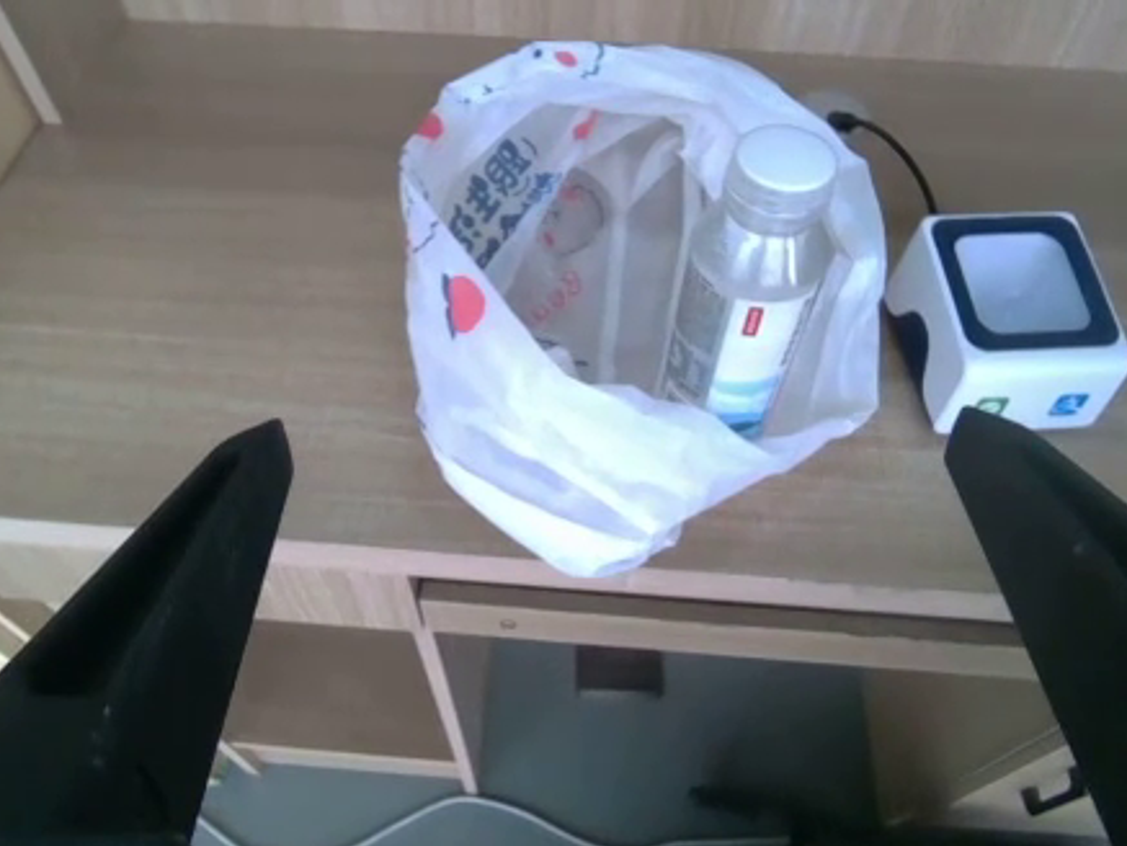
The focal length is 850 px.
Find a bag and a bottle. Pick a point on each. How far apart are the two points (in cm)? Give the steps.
Bag: pixel (568, 150), depth ≈ 53.0 cm
Bottle: pixel (762, 248), depth ≈ 31.4 cm
Offset across the image ≈ 13.8 cm
Depth offset = 53.0 - 31.4 = 21.6 cm
Straight-line distance = √(offset across the image² + depth offset²) = √(13.8² + 21.6²) = 25.6 cm
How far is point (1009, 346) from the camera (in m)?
0.435
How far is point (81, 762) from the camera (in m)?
0.073
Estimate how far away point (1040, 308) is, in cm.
44.8
